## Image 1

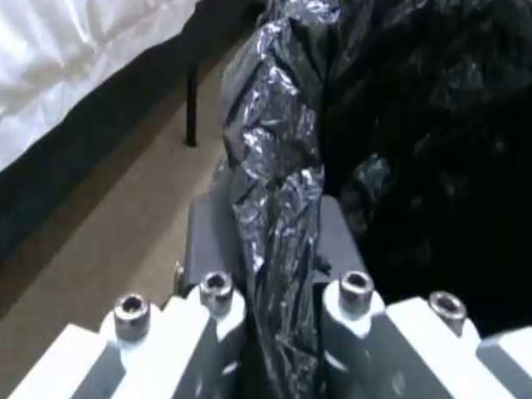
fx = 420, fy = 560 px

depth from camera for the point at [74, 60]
About 42.6 cm.
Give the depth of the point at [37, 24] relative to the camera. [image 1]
It's 35.7 cm away.
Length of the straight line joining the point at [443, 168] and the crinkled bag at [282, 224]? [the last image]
It's about 12.7 cm.
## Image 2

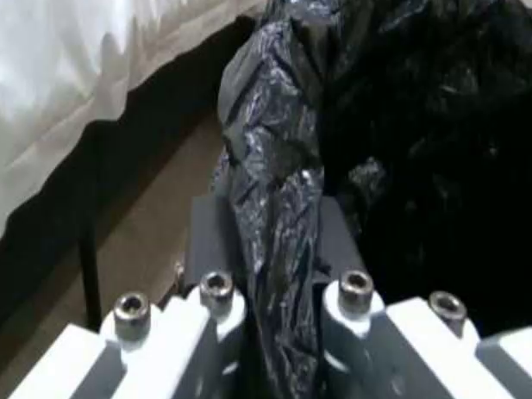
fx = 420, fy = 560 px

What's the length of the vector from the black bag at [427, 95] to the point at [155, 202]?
I get 90.3 cm.
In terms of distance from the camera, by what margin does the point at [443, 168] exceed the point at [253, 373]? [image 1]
by 10.6 cm
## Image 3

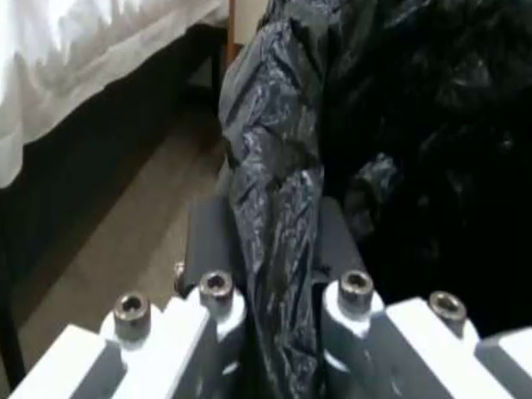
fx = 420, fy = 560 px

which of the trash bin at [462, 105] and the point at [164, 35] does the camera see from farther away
The point at [164, 35] is further.
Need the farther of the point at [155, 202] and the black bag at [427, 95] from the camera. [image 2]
The point at [155, 202] is further.
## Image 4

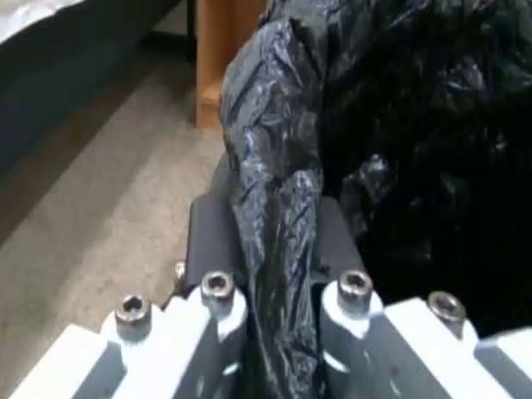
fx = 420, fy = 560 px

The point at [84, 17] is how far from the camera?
Roughly 64.7 cm.
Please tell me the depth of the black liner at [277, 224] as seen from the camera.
About 9.9 cm from the camera.
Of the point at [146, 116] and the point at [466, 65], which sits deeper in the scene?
I'd go with the point at [146, 116].
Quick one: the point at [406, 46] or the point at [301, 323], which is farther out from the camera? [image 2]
The farther one is the point at [406, 46].
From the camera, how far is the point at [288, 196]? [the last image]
It's roughly 10.2 cm from the lens.
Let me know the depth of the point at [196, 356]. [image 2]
The depth is 7.8 cm.
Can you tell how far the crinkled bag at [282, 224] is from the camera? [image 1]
Looks like 10.0 cm.
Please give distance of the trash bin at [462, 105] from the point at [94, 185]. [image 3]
About 59.6 cm, straight-line.
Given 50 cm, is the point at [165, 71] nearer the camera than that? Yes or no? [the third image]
no
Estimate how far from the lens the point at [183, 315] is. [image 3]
8.5 cm, roughly.
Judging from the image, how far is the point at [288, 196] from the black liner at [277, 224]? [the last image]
0.6 cm or so.
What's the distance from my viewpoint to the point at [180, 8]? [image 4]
It's 138.3 cm away.
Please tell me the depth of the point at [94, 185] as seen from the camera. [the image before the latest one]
The depth is 65.5 cm.
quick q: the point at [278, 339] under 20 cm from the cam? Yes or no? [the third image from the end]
yes
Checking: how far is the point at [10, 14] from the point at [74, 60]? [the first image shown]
It comes to 9.7 cm.
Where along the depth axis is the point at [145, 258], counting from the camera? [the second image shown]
Maybe 86.4 cm.
